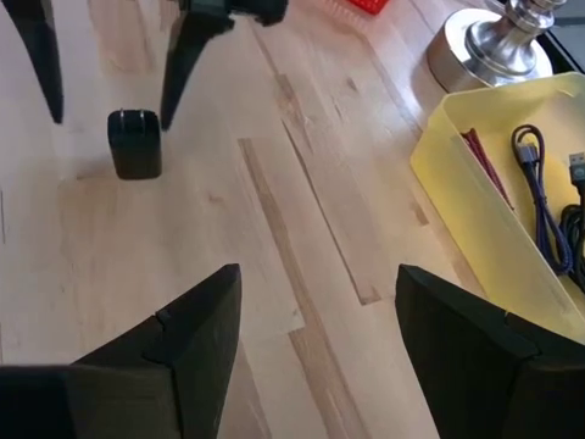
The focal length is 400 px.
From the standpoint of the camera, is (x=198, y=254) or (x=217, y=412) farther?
(x=198, y=254)

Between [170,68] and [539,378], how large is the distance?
239mm

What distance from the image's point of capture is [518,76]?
1.299 ft

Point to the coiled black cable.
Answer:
(584, 238)

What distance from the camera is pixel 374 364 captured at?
0.261 metres

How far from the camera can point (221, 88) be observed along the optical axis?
34.0 cm

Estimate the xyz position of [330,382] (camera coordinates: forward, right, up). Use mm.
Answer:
(249, 24, -103)

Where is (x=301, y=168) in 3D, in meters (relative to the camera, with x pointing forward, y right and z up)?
(0.320, 0.007, 0.041)

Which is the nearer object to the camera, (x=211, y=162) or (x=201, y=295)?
(x=201, y=295)

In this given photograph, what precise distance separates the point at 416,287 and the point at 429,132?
9.83 inches

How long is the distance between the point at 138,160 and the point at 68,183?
53 mm

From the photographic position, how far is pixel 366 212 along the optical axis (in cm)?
31.5

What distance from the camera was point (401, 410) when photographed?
0.823 feet

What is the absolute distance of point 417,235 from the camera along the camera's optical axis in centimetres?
31.6

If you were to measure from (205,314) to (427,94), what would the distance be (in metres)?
0.386

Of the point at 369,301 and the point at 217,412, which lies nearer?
the point at 217,412

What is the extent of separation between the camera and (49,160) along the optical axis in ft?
0.898

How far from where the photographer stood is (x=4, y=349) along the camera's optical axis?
0.709 ft
